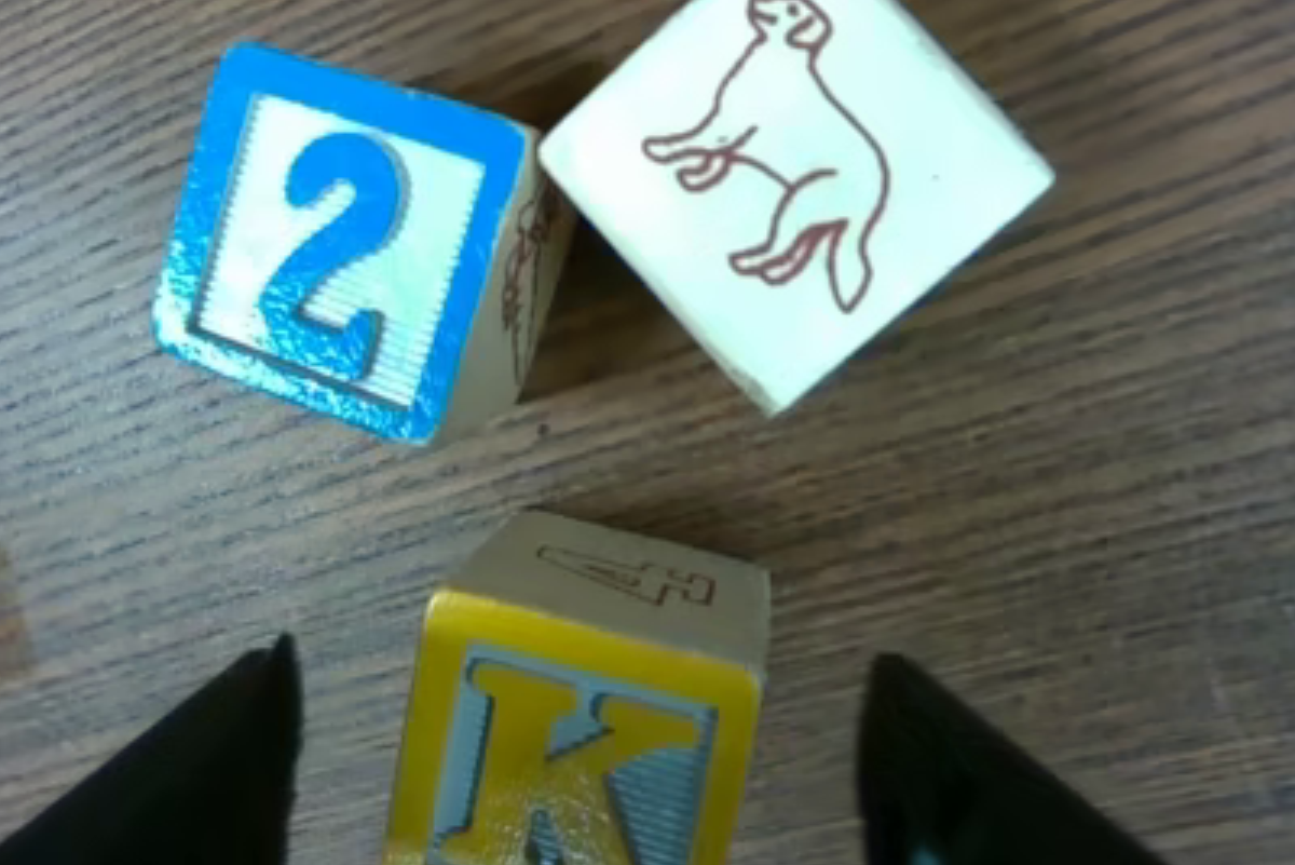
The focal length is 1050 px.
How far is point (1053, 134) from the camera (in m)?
0.107
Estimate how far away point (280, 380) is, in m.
0.092
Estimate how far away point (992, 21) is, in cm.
10.7
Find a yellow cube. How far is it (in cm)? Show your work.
Pixel: (584, 694)
Edges: (411, 695), (749, 754)
Size in the image = sqrt((749 - 411)**2 + (754 - 695)**2) = 343 px
True size ~ 2.9 cm
Depth = focal length * true size / size in the image = 1050 * 2.9 / 343 = 8.9 cm
